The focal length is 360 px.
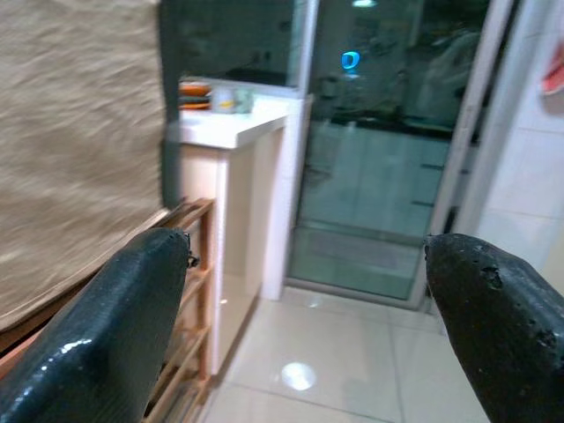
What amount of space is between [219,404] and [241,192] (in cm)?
60.0

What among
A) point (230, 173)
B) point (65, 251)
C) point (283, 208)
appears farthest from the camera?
point (283, 208)

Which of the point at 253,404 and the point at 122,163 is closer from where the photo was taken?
the point at 122,163

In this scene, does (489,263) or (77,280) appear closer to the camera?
(489,263)

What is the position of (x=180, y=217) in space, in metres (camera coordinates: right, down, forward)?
(-0.212, 0.022, 0.720)

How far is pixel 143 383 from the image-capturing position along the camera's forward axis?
0.07 metres

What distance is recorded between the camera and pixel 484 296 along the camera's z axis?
2.92 inches

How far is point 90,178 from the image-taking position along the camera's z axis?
0.43m

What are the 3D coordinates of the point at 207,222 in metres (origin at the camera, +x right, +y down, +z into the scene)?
(-0.181, 0.038, 0.829)

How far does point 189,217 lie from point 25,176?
39.9 centimetres

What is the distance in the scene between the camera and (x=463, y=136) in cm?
116.0

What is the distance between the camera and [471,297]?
79 mm

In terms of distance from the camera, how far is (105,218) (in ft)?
1.56

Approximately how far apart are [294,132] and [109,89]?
78.2cm

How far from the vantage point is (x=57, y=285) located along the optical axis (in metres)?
0.41

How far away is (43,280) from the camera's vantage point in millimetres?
389

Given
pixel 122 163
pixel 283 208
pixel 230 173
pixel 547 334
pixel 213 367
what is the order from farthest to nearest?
1. pixel 283 208
2. pixel 213 367
3. pixel 230 173
4. pixel 122 163
5. pixel 547 334

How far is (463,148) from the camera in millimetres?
1172

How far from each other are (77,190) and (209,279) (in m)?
0.51

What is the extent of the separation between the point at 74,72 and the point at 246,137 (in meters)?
0.47

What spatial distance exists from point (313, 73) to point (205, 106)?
394mm

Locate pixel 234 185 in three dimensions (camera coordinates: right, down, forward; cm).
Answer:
(-12.3, -5.1, 87.6)

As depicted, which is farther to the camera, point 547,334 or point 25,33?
point 25,33
